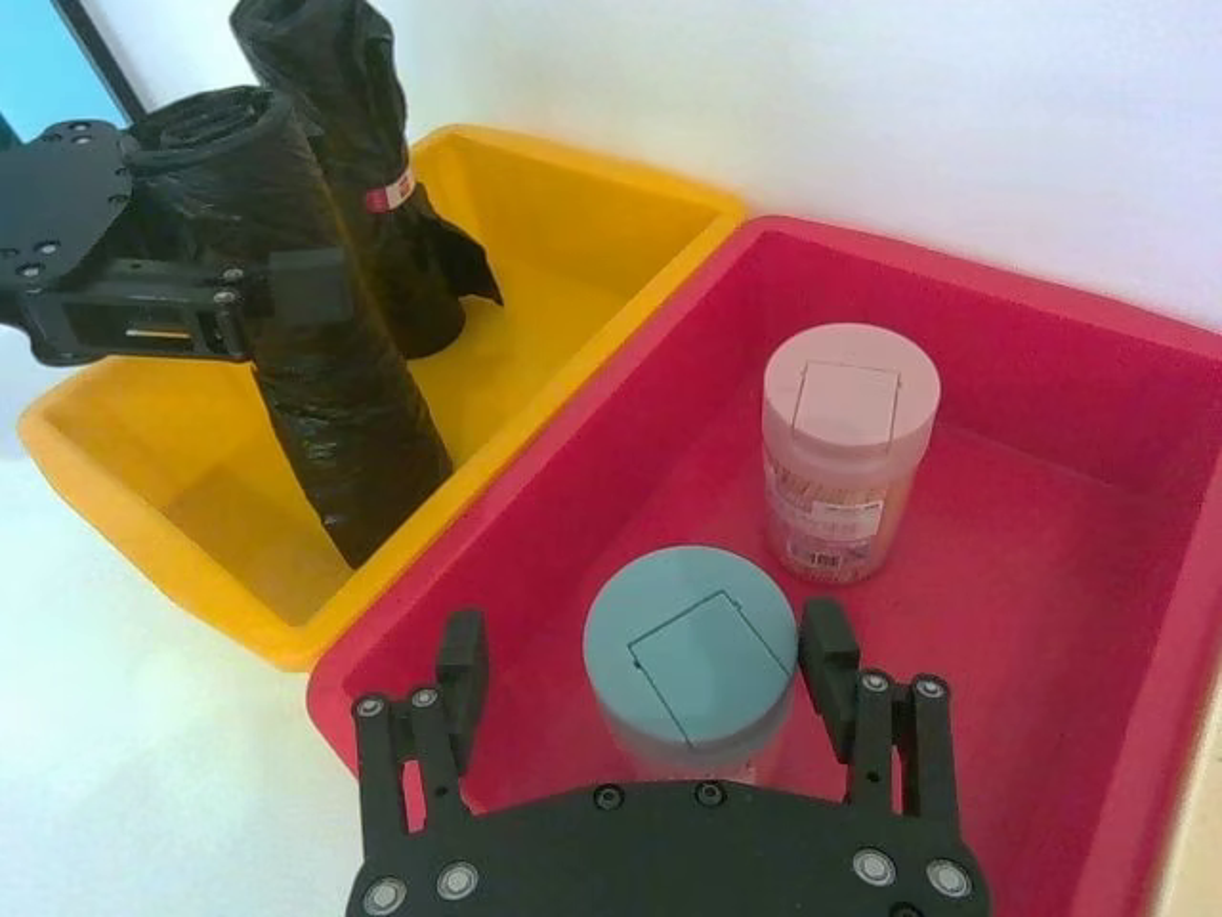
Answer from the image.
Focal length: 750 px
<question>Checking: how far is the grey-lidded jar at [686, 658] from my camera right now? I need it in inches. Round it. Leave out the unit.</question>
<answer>7</answer>
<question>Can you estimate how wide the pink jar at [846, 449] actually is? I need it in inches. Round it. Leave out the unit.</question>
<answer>2</answer>
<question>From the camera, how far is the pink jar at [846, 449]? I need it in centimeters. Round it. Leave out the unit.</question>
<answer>21</answer>
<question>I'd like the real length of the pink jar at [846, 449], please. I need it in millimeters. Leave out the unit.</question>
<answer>86</answer>
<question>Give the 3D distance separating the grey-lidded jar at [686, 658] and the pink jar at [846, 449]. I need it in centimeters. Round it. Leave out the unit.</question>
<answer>8</answer>
